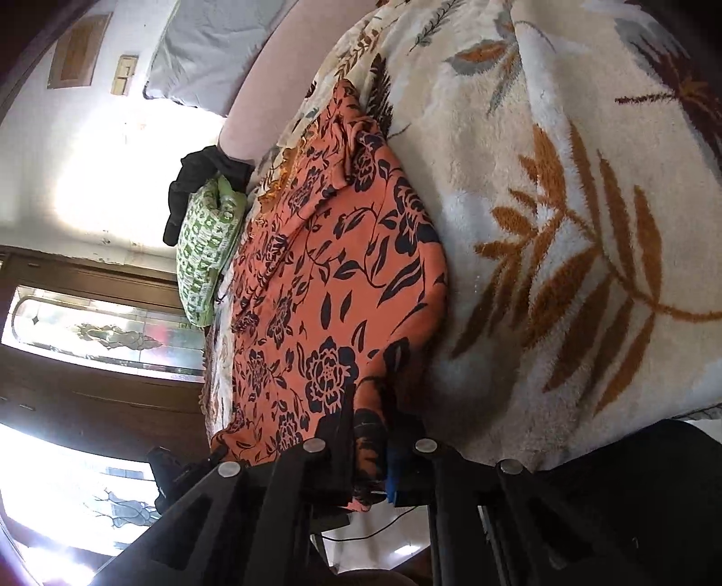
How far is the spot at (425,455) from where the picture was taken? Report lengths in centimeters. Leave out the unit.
7.4
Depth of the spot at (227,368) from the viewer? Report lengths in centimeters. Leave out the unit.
51.7
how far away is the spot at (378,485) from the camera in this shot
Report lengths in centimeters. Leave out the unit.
7.7
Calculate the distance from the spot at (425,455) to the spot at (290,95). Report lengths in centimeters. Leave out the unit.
71.2
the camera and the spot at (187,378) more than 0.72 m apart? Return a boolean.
true
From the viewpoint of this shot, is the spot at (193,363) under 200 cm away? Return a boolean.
true
